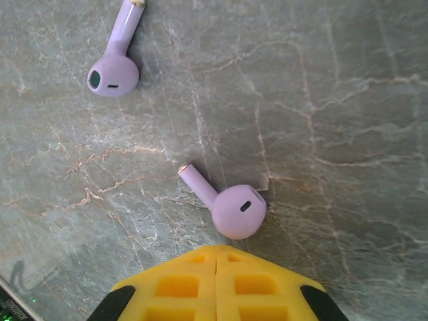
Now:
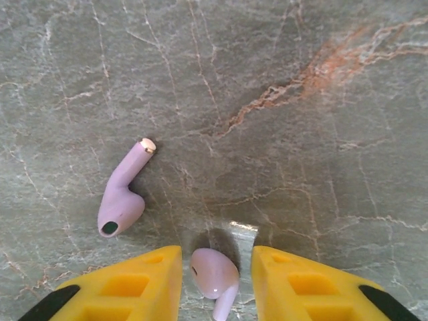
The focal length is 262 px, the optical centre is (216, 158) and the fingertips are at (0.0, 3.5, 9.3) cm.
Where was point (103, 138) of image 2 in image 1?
[108, 4]
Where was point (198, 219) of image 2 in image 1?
[185, 92]
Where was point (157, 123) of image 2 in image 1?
out of view
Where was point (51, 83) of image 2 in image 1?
out of view
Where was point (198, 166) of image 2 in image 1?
[184, 23]
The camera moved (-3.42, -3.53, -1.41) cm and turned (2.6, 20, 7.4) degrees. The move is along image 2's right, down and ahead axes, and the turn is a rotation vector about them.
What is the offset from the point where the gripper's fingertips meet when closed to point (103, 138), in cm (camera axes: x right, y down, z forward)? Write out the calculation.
Match in image 1: (108, 4)
Lens distortion: small
Without the rotation = (108, 4) rotated by (-2.6, -20, -7.4) degrees = (-43, 7)
Disparity in x = -43 − 103 = -146 px
Pixels from centre = -43 − 216 = -259 px
Depth = (focal length × move right − pixels from centre × move ahead) / disparity = (262 × (-3.42) − (-259) × (-1.41)) / (-146) = (-896.04 − 365.19) / (-146) = -1261.23 / (-146) = 8.6 cm
Right of the camera = (x − centre x) × depth / focal length = (103 − 216) × 8.6 / 262 = -3.7 cm
Down from the camera = (y − centre y) × depth / focal length = (138 − 158) × 8.6 / 262 = -0.7 cm
From the fingertips = (right, down, depth) − fingertips = (-3.7, -0.7, 8.6) − (0.0, 3.5, 9.3) = (-3.7, -4.2, -0.7) cm
Would the fingertips close on that exact spot? no
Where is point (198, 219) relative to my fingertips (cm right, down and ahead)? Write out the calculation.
Match in image 1: (185, 92)
Lens distortion: small
Without the rotation = (185, 92) rotated by (-2.6, -20, -7.4) degrees = (76, 109)
Disparity in x = 76 − 198 = -122 px
Pixels from centre = 76 − 216 = -140 px
Depth = (focal length × move right − pixels from centre × move ahead) / disparity = (262 × (-3.42) − (-140) × (-1.41)) / (-122) = (-896.04 − 197.4) / (-122) = -1093.44 / (-122) = 9.0 cm
Right of the camera = (x − centre x) × depth / focal length = (198 − 216) × 9.0 / 262 = -0.6 cm
Down from the camera = (y − centre y) × depth / focal length = (219 − 158) × 9.0 / 262 = 2.1 cm
From the fingertips = (right, down, depth) − fingertips = (-0.6, 2.1, 9.0) − (0.0, 3.5, 9.3) = (-0.6, -1.4, -0.3) cm
Would the fingertips close on that exact spot? maybe
